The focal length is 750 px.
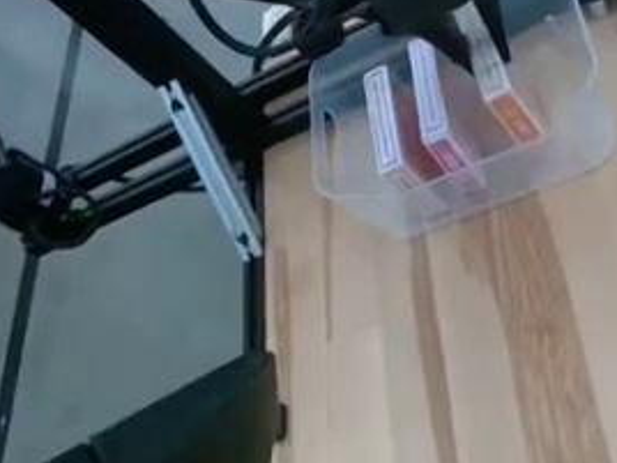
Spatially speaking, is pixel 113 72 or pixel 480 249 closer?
pixel 480 249

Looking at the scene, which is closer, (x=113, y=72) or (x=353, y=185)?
(x=353, y=185)

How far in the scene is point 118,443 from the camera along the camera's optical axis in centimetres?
7.8

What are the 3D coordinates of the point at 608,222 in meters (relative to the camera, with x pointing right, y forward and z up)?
(0.191, 0.455, 0.006)

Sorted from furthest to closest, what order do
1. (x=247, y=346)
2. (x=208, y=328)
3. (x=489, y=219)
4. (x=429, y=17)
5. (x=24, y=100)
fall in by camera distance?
(x=24, y=100), (x=208, y=328), (x=247, y=346), (x=489, y=219), (x=429, y=17)

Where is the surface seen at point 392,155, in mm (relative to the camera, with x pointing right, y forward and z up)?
(56, 490, 50)

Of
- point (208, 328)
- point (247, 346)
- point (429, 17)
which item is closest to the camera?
point (429, 17)

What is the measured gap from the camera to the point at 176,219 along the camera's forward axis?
2195 millimetres

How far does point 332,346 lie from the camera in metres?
0.540

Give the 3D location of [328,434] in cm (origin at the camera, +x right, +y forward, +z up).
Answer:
(1.5, 50.8, -13.8)

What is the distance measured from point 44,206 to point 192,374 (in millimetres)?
1154

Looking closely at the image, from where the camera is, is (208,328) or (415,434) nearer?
(415,434)

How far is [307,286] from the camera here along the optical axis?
1.907ft

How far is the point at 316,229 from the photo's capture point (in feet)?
1.980

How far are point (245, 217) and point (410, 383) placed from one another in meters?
0.215

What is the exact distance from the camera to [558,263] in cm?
46.3

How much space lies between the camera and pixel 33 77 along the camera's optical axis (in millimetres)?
3188

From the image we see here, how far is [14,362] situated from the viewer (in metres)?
2.330

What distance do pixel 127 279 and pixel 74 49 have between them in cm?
132.5

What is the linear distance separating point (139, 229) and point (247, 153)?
5.442 ft

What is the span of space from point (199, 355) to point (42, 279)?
805 mm

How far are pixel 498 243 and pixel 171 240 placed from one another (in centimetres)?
174.5

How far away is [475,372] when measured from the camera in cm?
46.3
